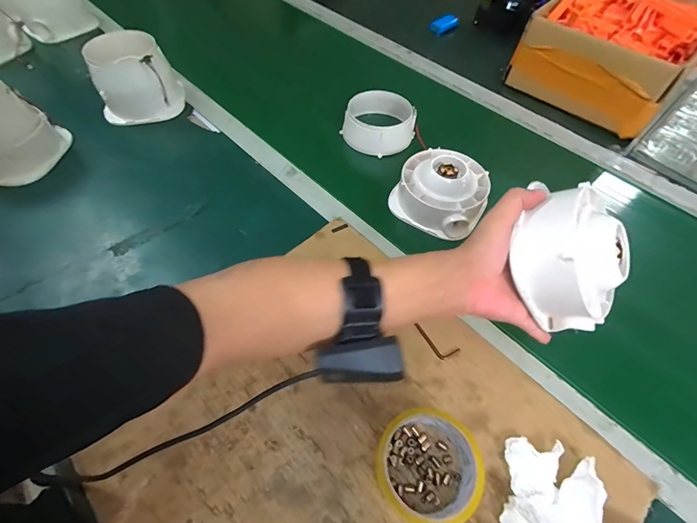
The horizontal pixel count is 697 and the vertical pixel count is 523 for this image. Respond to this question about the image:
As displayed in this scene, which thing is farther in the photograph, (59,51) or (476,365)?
(59,51)

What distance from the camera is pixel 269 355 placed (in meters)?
0.292

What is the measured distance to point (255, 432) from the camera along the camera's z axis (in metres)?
0.347

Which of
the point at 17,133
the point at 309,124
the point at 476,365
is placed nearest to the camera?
the point at 476,365

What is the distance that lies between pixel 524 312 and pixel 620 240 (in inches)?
4.27

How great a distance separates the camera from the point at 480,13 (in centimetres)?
87.6

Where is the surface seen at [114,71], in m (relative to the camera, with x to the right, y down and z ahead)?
(-0.395, -0.321, 0.580)

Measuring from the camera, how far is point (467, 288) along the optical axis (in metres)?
0.316

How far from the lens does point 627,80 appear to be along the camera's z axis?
577 mm

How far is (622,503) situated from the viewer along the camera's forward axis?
32.3cm

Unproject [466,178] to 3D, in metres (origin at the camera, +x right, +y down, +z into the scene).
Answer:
(0.168, -0.118, 0.491)

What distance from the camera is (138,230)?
0.490 m

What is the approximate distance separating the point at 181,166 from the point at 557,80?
696 mm

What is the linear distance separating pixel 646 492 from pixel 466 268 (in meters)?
0.280

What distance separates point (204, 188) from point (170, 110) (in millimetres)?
234

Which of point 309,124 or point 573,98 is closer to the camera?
point 573,98

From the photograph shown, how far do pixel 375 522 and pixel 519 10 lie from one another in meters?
1.117

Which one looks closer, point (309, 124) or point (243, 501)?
point (243, 501)

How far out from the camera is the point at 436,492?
0.324m

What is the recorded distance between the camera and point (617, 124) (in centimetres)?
62.4

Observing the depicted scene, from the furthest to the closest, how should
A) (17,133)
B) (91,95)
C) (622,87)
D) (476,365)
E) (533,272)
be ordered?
(91,95) → (622,87) → (17,133) → (476,365) → (533,272)

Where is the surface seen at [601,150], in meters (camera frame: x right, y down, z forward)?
(0.466, -0.204, 0.633)

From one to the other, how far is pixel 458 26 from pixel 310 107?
3.253 feet
